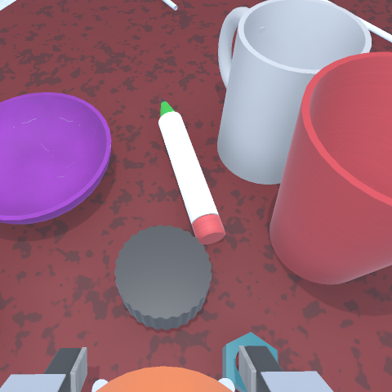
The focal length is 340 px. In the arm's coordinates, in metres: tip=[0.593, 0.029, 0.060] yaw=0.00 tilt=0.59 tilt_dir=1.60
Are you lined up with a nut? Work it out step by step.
Nut: pixel (230, 358)
Going straight down, the gripper lands at: (163, 367)
Offset right in the image ≈ 0.034 m
Offset up in the image ≈ 0.003 m
Image right, in the arm's axes = (cos(yaw), sin(yaw)) = (cos(0.00), sin(0.00)) = (1.000, 0.000)
Image up, in the arm's axes = (-sin(yaw), cos(yaw)) = (0.000, 1.000)
Move = offset right * image right + offset up * image up = 0.034 * (1.000, 0.000) + 0.003 * (0.000, 1.000) = (0.034, 0.003) m
Goal = tip + move = (0.593, 0.029) + (0.034, 0.003) = (0.627, 0.032) m
Distance to move = sqrt(0.034^2 + 0.003^2) = 0.034 m
Lined up (within 0.02 m)? 0.034 >= 0.02, so no
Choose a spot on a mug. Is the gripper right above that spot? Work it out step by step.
Mug: pixel (272, 84)
Going straight down, the gripper lands at: (163, 367)
Offset right in the image ≈ 0.059 m
Offset up in the image ≈ 0.122 m
Image right, in the arm's axes = (cos(yaw), sin(yaw)) = (cos(0.00), sin(0.00)) = (1.000, 0.000)
Image up, in the arm's axes = (-sin(yaw), cos(yaw)) = (0.000, 1.000)
Move = offset right * image right + offset up * image up = 0.059 * (1.000, 0.000) + 0.122 * (0.000, 1.000) = (0.059, 0.122) m
Goal = tip + move = (0.593, 0.029) + (0.059, 0.122) = (0.652, 0.151) m
Distance to move = sqrt(0.059^2 + 0.122^2) = 0.136 m
Lined up (within 0.02 m)? 0.136 >= 0.02, so no
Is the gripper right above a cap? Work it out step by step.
Cap: pixel (163, 276)
Going straight down, the gripper lands at: (163, 367)
Offset right in the image ≈ 0.001 m
Offset up in the image ≈ 0.041 m
Image right, in the arm's axes = (cos(yaw), sin(yaw)) = (cos(0.00), sin(0.00)) = (1.000, 0.000)
Image up, in the arm's axes = (-sin(yaw), cos(yaw)) = (0.000, 1.000)
Move = offset right * image right + offset up * image up = 0.001 * (1.000, 0.000) + 0.041 * (0.000, 1.000) = (0.001, 0.041) m
Goal = tip + move = (0.593, 0.029) + (0.001, 0.041) = (0.594, 0.070) m
Distance to move = sqrt(0.001^2 + 0.041^2) = 0.041 m
Lined up (within 0.02 m)? 0.041 >= 0.02, so no
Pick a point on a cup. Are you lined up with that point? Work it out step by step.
Cup: pixel (373, 148)
Going straight down, the gripper lands at: (163, 367)
Offset right in the image ≈ 0.119 m
Offset up in the image ≈ 0.103 m
Image right, in the arm's axes = (cos(yaw), sin(yaw)) = (cos(0.00), sin(0.00)) = (1.000, 0.000)
Image up, in the arm's axes = (-sin(yaw), cos(yaw)) = (0.000, 1.000)
Move = offset right * image right + offset up * image up = 0.119 * (1.000, 0.000) + 0.103 * (0.000, 1.000) = (0.119, 0.103) m
Goal = tip + move = (0.593, 0.029) + (0.119, 0.103) = (0.712, 0.132) m
Distance to move = sqrt(0.119^2 + 0.103^2) = 0.157 m
Lined up (within 0.02 m)? 0.157 >= 0.02, so no
